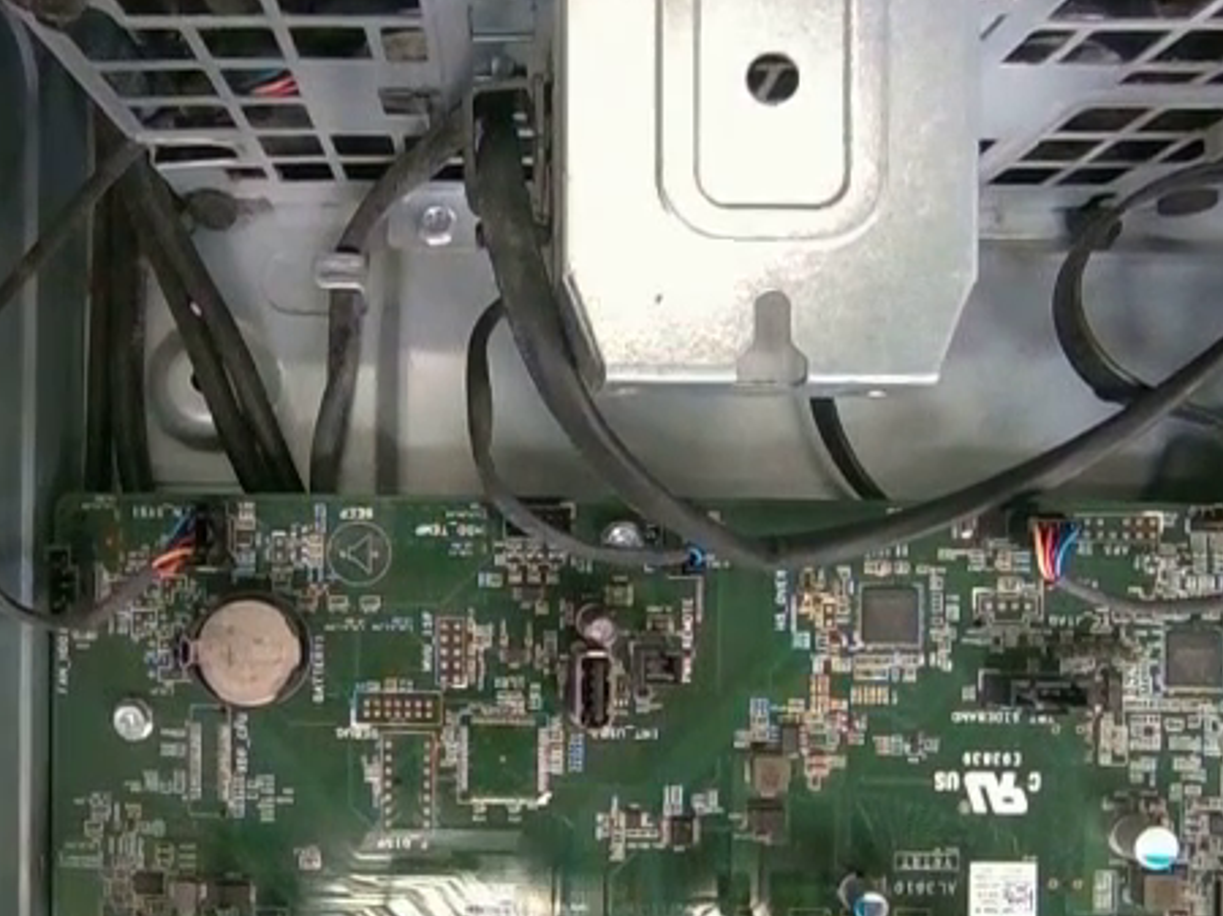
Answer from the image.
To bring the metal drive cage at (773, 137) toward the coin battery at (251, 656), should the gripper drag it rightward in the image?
no

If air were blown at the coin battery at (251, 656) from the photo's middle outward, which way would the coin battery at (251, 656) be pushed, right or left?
left

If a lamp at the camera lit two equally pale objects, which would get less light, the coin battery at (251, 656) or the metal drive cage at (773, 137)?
the coin battery

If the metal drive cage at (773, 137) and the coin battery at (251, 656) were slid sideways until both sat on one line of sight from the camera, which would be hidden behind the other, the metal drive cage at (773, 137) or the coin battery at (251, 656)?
the coin battery

